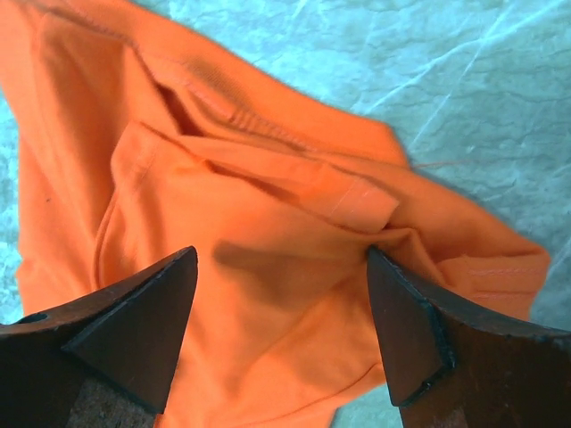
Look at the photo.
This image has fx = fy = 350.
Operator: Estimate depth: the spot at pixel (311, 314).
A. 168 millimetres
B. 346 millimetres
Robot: A.
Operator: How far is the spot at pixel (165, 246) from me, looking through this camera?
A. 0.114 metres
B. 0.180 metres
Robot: B.
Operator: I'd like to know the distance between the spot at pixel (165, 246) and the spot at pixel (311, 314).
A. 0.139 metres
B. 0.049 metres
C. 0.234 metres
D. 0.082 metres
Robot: D.
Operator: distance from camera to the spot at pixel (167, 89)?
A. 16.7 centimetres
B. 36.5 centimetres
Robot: A.
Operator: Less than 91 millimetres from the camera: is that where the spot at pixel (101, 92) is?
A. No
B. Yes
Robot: A.
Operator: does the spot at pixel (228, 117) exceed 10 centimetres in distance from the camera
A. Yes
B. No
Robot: A.
